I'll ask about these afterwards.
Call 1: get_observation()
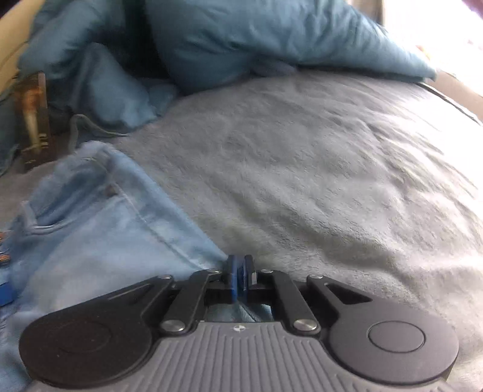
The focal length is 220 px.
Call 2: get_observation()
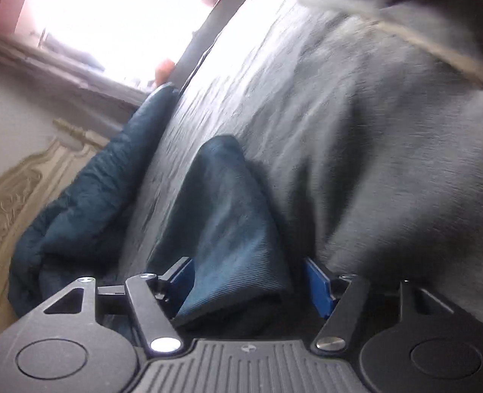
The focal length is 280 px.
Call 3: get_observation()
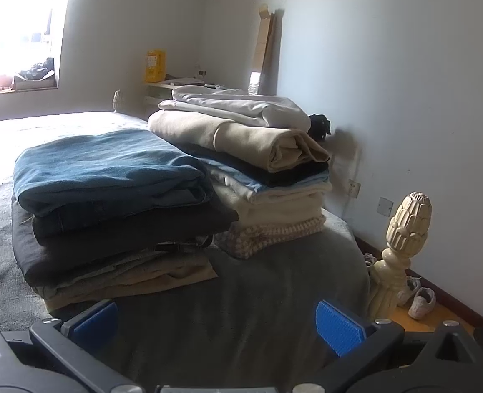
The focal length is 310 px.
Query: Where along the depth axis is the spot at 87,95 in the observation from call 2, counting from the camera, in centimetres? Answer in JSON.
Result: {"result_cm": 199.8}
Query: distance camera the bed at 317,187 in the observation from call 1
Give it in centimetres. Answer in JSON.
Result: {"result_cm": 17.7}
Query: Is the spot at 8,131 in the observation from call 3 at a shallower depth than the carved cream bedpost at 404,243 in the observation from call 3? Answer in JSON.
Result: {"result": false}
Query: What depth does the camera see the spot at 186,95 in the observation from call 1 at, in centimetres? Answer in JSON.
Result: {"result_cm": 30.4}
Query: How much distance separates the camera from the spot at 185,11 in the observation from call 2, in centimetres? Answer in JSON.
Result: {"result_cm": 234.6}
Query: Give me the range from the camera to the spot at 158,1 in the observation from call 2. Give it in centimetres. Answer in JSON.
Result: {"result_cm": 223.2}
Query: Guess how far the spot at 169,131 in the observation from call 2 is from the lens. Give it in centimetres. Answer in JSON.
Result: {"result_cm": 111.3}
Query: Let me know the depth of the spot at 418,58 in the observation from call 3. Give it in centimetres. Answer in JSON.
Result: {"result_cm": 126.2}
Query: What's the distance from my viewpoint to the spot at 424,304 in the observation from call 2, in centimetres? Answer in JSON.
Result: {"result_cm": 6.7}
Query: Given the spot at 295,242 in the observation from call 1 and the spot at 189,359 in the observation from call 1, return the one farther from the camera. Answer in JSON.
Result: {"result": "spot at 295,242 in the observation from call 1"}
